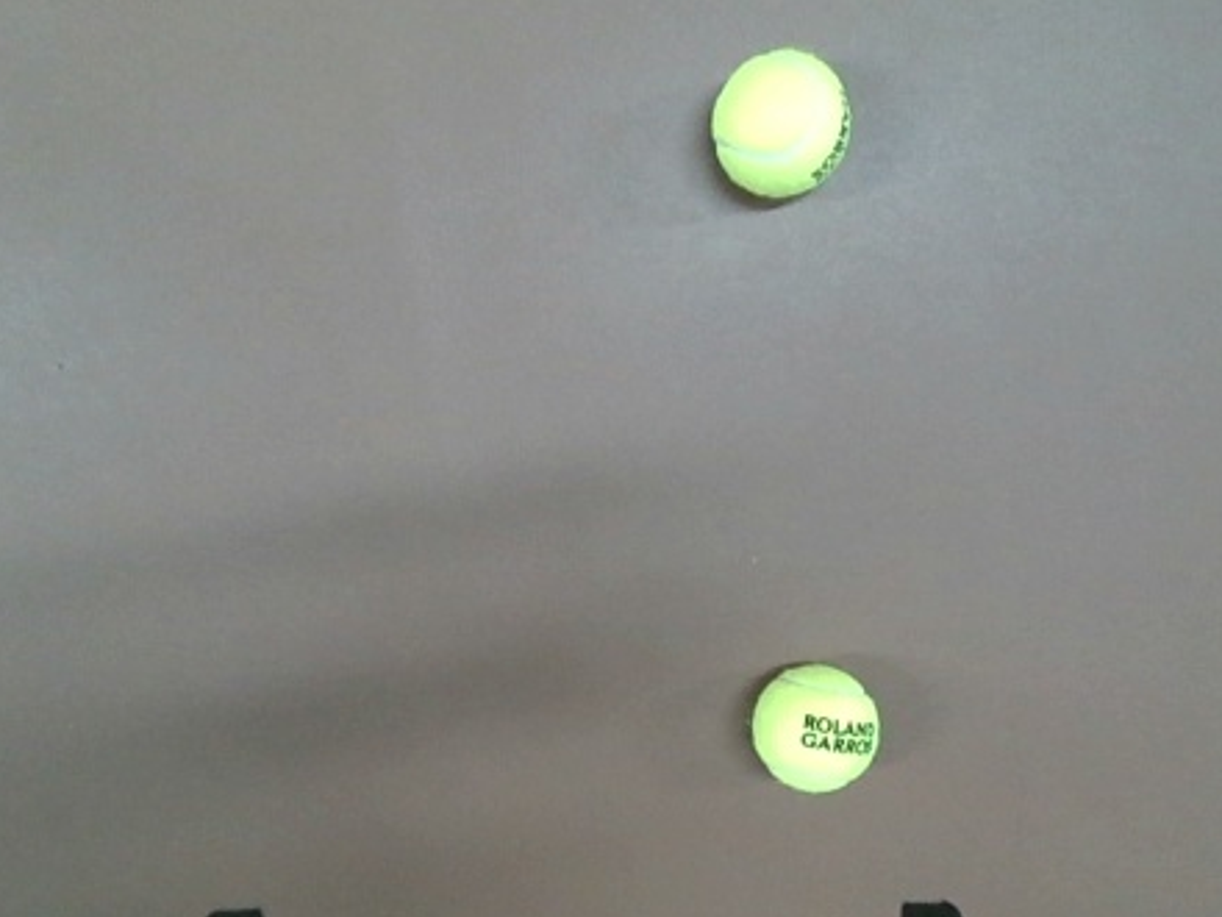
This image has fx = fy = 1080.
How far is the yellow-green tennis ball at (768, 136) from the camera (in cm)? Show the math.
Real size ≈ 6.7 cm
Edges: (729, 176), (833, 72)
Size in pixels = √((833 - 729)² + (176 - 72)²) = 147 px
Depth = focal length × real size / size in pixels = 1080 × 6.7 / 147 = 49.2 cm
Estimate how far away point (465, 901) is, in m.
0.649
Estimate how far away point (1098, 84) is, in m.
0.550
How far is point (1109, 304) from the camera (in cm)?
57.2
